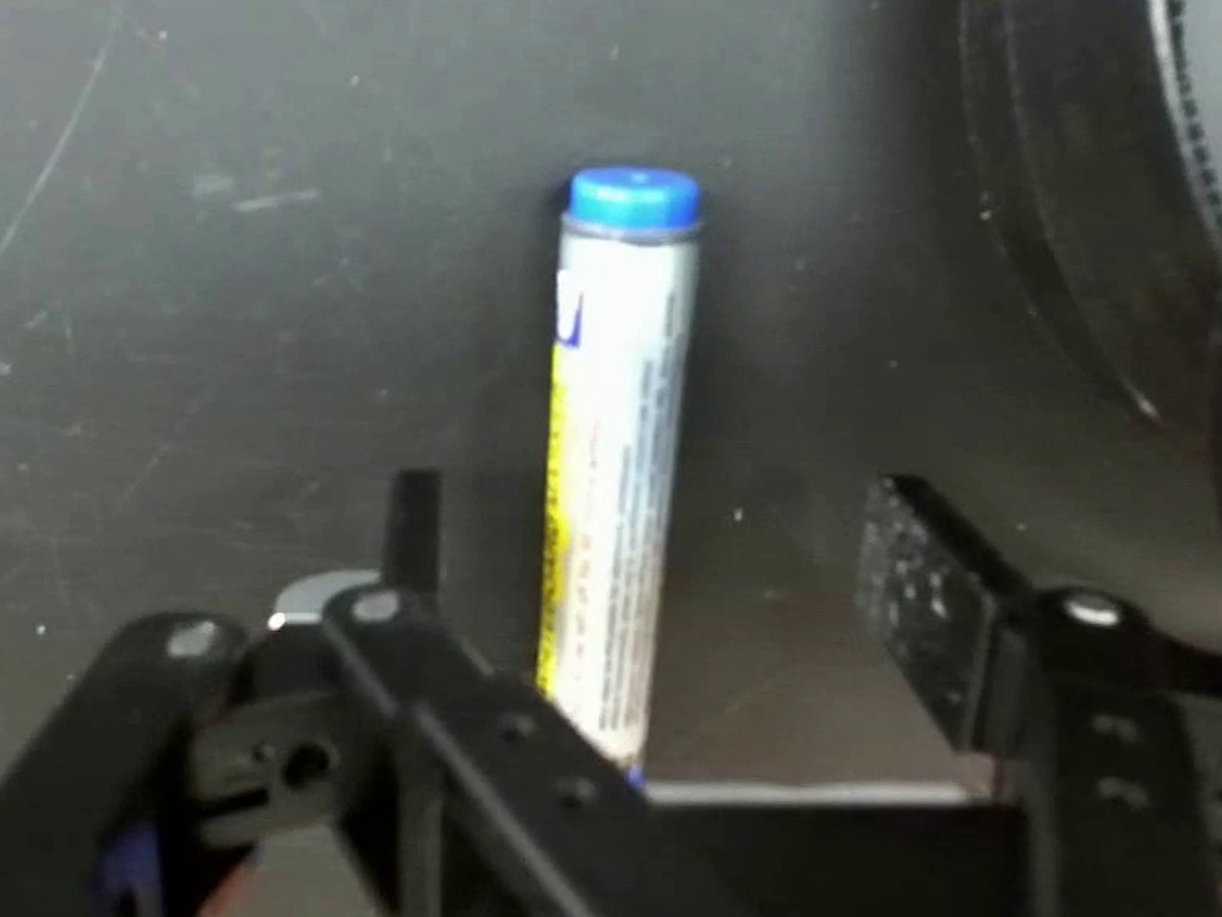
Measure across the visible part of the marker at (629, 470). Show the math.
Real span ≈ 1.9 cm
Opposite edges: (549, 463), (673, 474)
Apparent span = √((673 - 549)² + (474 - 463)²) = 124 px
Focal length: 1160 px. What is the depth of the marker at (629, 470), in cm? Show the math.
Depth = focal length · real span / apparent span = 1160 · 1.9 / 124 = 17.8 cm
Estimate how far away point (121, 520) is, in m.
0.176
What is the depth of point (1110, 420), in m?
0.189
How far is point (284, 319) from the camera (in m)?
0.167
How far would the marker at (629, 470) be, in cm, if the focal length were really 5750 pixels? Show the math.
Depth = focal length · real span / apparent span = 5750 · 1.9 / 124 = 88.1 cm
